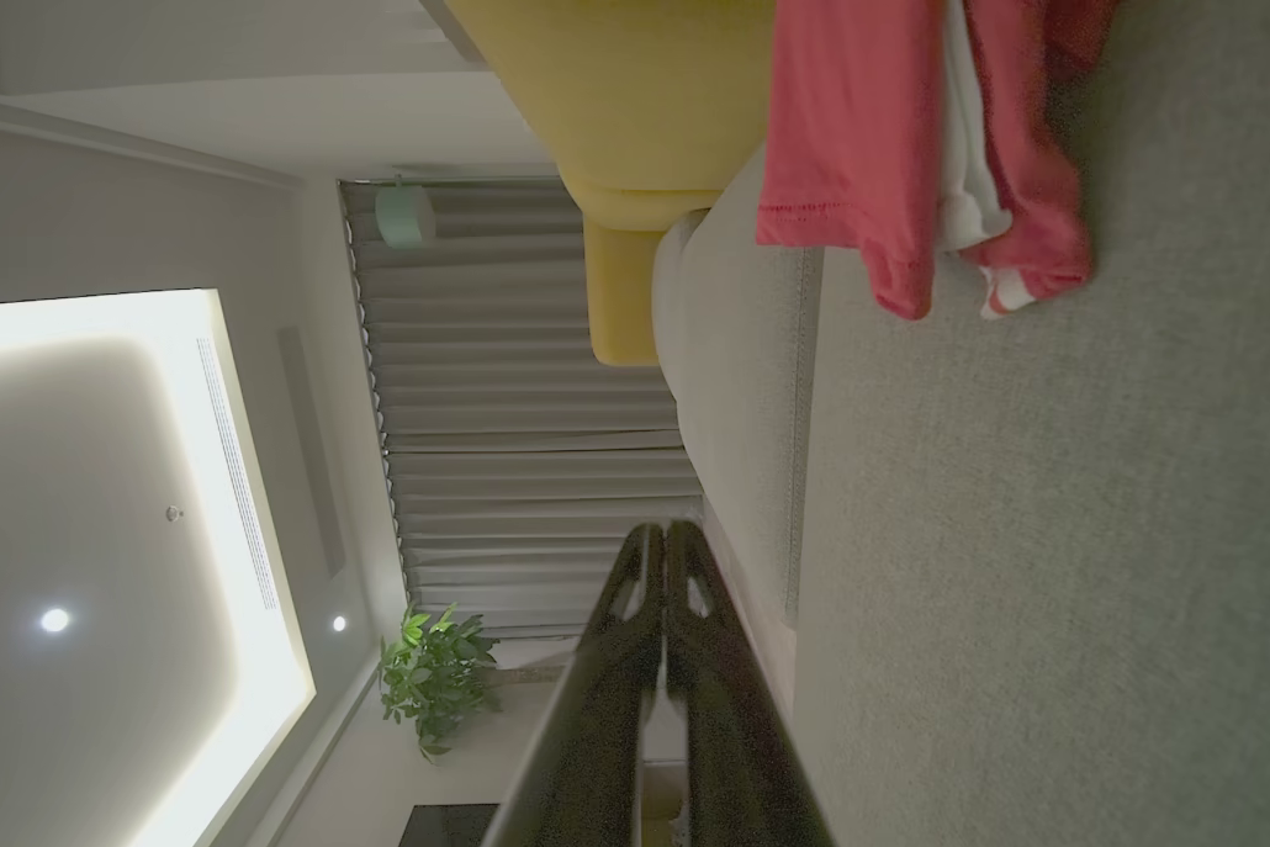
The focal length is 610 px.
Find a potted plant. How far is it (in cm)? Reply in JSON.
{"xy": [437, 661], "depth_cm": 339.4}
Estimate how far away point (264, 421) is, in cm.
307.4
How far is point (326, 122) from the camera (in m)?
2.006
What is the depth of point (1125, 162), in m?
0.135
